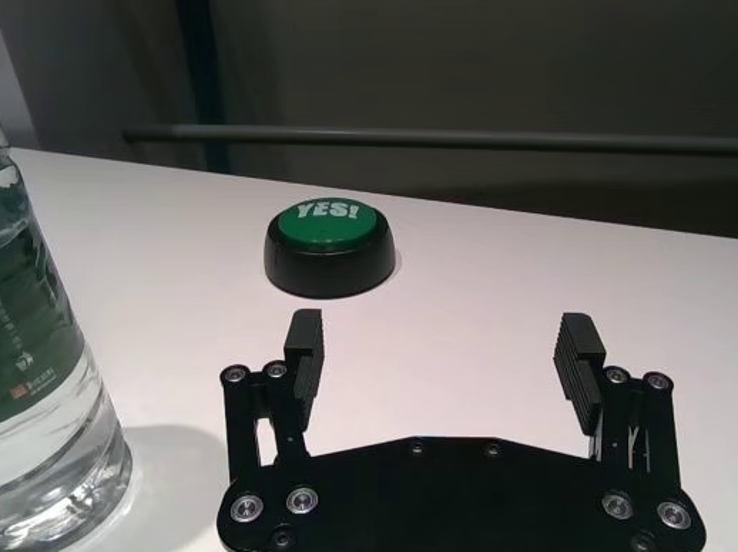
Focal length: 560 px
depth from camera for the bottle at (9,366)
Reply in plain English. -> I'd estimate 18 centimetres.
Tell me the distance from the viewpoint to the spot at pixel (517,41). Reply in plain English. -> Close to 74 centimetres.
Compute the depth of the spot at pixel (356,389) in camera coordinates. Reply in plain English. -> Approximately 29 centimetres.
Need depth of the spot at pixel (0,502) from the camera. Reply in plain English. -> Depth: 20 centimetres.
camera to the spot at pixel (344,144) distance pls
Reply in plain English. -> Close to 81 centimetres.
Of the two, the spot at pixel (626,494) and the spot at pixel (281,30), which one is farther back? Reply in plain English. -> The spot at pixel (281,30) is the farther one.
